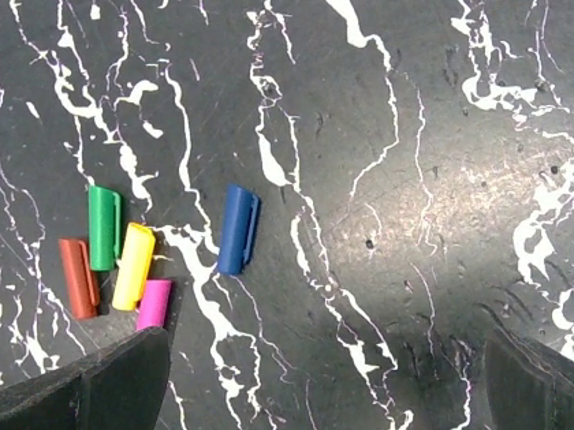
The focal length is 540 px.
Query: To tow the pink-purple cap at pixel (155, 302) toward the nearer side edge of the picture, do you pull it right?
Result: no
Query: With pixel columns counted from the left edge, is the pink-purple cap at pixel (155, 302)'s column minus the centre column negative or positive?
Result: negative
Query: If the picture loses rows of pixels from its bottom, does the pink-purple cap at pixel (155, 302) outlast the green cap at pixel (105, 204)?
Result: no
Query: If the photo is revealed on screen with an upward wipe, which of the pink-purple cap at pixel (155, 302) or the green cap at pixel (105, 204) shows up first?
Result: the pink-purple cap
